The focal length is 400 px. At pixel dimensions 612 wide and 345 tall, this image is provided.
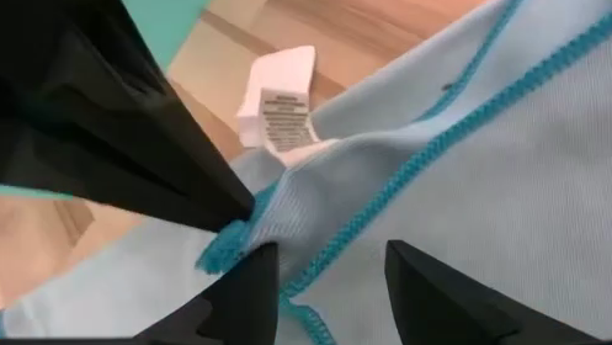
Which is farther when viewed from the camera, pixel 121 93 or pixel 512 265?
pixel 512 265

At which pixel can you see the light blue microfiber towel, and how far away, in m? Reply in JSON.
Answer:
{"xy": [536, 174], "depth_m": 0.125}

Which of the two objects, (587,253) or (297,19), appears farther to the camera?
(297,19)

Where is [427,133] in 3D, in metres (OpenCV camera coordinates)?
(0.041, -0.013, 0.138)

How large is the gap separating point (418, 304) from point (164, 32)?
0.22m

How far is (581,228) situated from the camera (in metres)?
0.12

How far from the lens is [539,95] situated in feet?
0.42

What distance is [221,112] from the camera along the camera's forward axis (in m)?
0.20

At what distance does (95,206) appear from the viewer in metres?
0.23

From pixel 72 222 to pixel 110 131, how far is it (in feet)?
0.58

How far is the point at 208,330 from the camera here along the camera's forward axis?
0.06 m

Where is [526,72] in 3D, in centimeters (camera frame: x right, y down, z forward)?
(7.1, -3.2, 13.2)

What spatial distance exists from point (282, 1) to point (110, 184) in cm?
14.7

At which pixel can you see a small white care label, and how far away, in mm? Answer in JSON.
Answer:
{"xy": [281, 110], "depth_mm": 166}

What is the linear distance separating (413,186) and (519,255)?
3.9 cm

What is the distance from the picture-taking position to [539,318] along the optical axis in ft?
0.21

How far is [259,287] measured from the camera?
7.8 centimetres

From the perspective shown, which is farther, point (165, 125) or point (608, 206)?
point (608, 206)

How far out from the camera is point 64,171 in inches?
3.46
